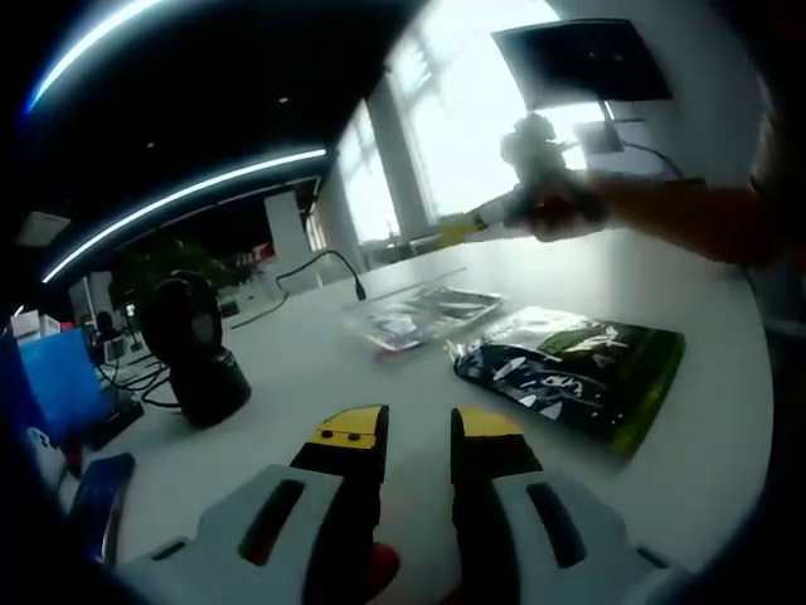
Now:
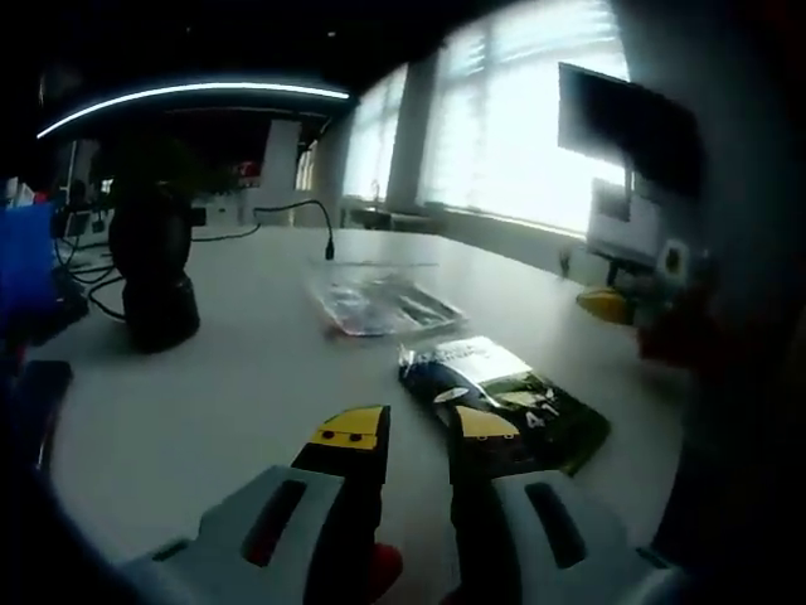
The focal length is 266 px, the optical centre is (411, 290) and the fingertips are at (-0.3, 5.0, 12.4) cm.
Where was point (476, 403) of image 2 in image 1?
[536, 366]
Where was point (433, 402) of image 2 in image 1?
[493, 380]
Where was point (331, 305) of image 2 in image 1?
[373, 333]
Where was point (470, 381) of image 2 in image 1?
[526, 349]
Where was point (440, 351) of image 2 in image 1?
[488, 334]
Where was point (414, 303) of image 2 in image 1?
[453, 304]
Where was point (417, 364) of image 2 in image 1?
[468, 354]
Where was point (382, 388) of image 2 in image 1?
[439, 384]
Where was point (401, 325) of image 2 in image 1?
[443, 328]
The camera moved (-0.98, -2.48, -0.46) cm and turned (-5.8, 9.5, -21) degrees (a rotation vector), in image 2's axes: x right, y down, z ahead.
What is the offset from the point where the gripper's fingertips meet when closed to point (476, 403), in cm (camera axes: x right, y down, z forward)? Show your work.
In image 1: (536, 366)
Lens distortion: noticeable, but triangulation still works here
With the camera's turn undone = (536, 366) rotated by (5.8, -9.5, 21) degrees = (456, 364)
Parallax in y = 364 - 403 = -39 px
Pixels from centre = 364 - 290 = 74 px
Depth = (focal length * move down - pixels from centre * move ahead) / parallax = (266 * (-2.48) - 74 * (-0.46)) / (-39) = (-659.68 - (-34.04)) / (-39) = -625.64 / (-39) = 16.0 cm
Right of the camera ≈ 4.3 cm
Down from the camera ≈ 7.5 cm
From the fingertips = (right, down, depth) - fingertips = (4.3, 7.5, 16.0) - (-0.3, 5.0, 12.4) = (4.6, 2.5, 3.6) cm
Between the fingers? no
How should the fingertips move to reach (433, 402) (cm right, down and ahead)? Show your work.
In image 1: (493, 380)
Lens distortion: small
With the camera's turn undone = (493, 380) rotated by (5.8, -9.5, 21) degrees = (415, 364)
Parallax in y = 364 - 402 = -38 px
Pixels from centre = 364 - 290 = 74 px
Depth = (focal length * move down - pixels from centre * move ahead) / parallax = (266 * (-2.48) - 74 * (-0.46)) / (-38) = (-659.68 - (-34.04)) / (-38) = -625.64 / (-38) = 16.5 cm
Right of the camera ≈ 1.5 cm
Down from the camera ≈ 7.4 cm
From the fingertips = (right, down, depth) - fingertips = (1.5, 7.4, 16.5) - (-0.3, 5.0, 12.4) = (1.8, 2.4, 4.1) cm
Between the fingers? no
